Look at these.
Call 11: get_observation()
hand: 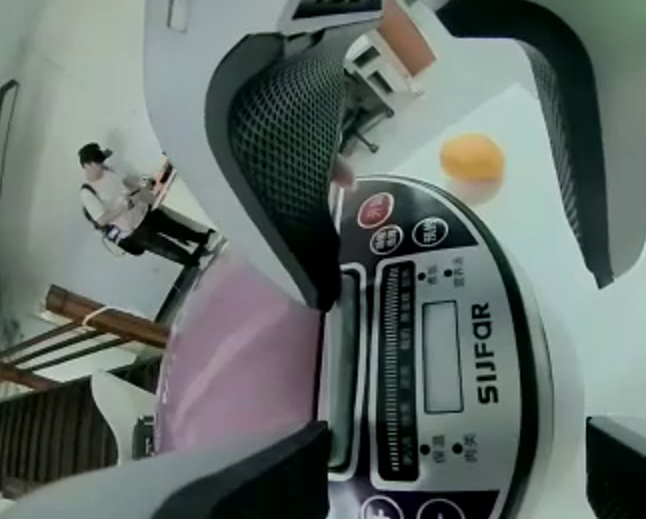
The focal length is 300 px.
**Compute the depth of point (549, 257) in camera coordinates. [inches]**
9.7

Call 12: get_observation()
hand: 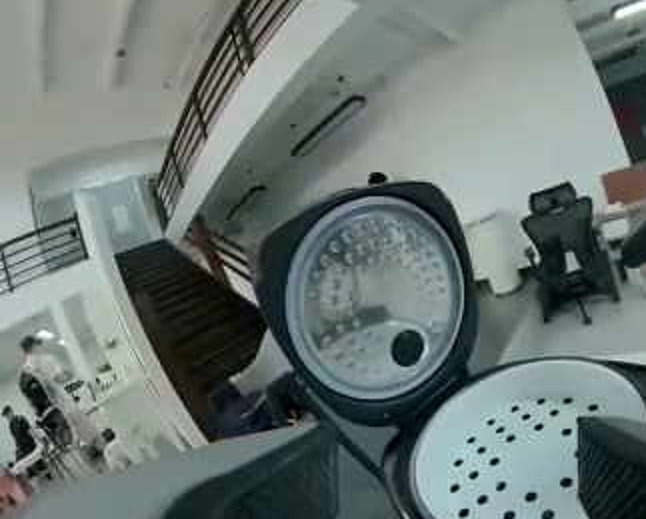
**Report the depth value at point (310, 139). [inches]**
129.7

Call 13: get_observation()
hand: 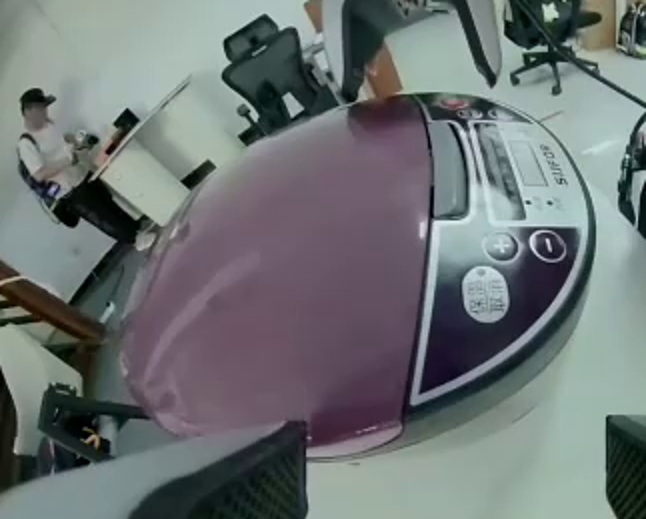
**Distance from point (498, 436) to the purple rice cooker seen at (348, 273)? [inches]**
9.1

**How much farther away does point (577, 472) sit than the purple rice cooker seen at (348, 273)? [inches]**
1.3

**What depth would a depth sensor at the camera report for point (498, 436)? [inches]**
8.5

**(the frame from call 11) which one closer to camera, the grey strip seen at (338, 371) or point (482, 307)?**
point (482, 307)

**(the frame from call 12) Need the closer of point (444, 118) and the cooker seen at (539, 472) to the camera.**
cooker seen at (539, 472)

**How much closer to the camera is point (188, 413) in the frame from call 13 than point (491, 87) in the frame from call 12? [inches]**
82.5

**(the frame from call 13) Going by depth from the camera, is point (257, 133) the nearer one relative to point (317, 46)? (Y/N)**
N.

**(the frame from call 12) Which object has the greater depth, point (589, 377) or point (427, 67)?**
point (427, 67)

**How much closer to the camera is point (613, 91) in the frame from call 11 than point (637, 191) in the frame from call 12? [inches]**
56.4

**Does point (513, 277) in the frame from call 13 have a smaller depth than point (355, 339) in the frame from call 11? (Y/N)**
Y.

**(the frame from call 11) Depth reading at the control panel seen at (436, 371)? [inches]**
3.7

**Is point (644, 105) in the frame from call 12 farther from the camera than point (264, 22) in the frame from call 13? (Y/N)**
Y.

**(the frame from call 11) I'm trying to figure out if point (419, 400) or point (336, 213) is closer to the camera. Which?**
point (419, 400)

